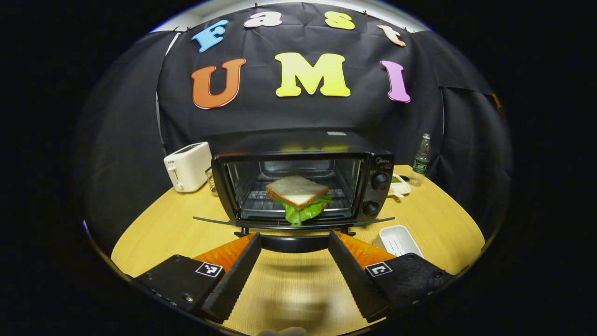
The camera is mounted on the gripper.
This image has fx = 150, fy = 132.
Query: The electric oven at (298, 145) nearer to the lens than the white toaster at (187, 166)? Yes or no?
Result: Yes
Query: Say how much deeper the small divided dish at (400, 185) sits than the white tray at (399, 240).
Result: About 6.9 inches
Query: What's the distance to the spot at (387, 77) from the camera position?
Result: About 19.0 inches
Query: depth of the spot at (341, 133)
Result: About 15.0 inches
